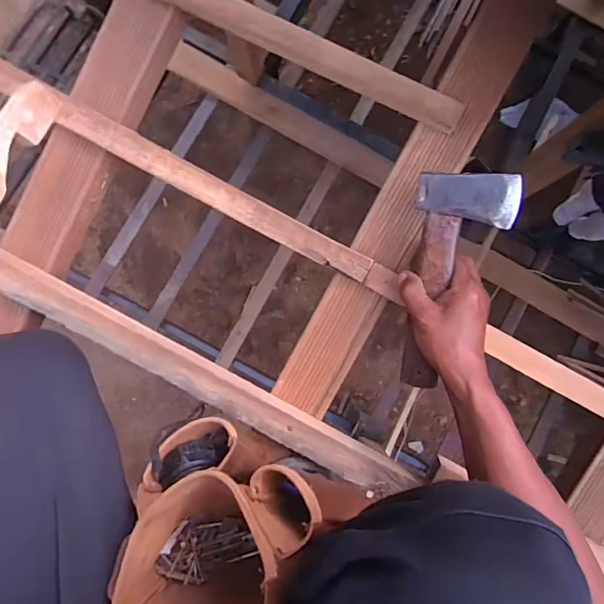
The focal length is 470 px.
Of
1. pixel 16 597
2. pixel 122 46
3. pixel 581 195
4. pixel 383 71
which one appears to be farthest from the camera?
pixel 581 195

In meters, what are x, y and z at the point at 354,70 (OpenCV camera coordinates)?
(0.060, -0.253, 0.495)

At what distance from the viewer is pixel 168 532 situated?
48.6 centimetres

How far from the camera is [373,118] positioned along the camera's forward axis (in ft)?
8.480

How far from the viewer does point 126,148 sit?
529mm

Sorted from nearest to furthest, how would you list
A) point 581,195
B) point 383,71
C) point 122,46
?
point 383,71 → point 122,46 → point 581,195

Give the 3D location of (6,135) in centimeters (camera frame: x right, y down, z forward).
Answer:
(-24.1, -14.0, 40.5)

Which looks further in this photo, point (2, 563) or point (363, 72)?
point (363, 72)

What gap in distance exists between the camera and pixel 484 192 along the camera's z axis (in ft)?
1.414

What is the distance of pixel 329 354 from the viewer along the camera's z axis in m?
0.574

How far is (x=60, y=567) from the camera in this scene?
0.405m

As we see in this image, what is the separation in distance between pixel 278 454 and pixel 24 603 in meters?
0.263

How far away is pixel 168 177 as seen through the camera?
0.527m

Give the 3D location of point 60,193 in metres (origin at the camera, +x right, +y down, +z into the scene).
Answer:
(-0.277, -0.129, 0.567)

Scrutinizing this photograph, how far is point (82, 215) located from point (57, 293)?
0.321ft

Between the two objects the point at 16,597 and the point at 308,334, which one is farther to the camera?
the point at 308,334

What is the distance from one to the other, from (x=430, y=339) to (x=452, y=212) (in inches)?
4.97

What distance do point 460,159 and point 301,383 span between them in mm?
323

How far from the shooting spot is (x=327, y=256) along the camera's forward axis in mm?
522

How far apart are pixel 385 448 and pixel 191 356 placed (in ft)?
7.688

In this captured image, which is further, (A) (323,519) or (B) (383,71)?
(B) (383,71)

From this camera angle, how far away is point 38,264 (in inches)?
23.24

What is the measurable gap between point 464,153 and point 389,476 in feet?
1.250
